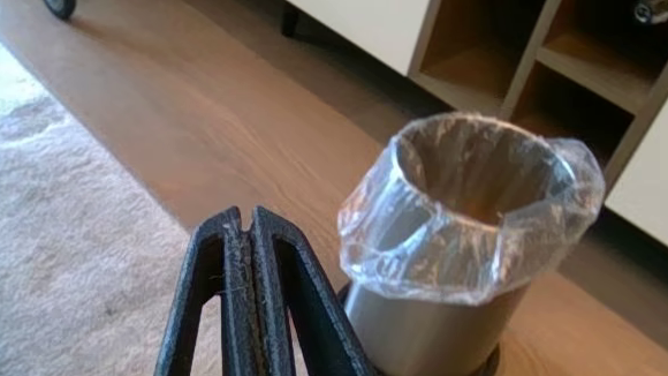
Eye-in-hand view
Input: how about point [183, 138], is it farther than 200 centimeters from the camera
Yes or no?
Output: no
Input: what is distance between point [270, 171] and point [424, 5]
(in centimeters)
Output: ~36 centimeters
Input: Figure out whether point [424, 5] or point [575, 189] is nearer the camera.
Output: point [575, 189]
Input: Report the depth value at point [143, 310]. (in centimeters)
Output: ~101 centimeters
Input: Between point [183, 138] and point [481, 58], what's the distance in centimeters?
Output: ~53 centimeters
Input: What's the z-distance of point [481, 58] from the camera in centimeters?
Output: ~140 centimeters
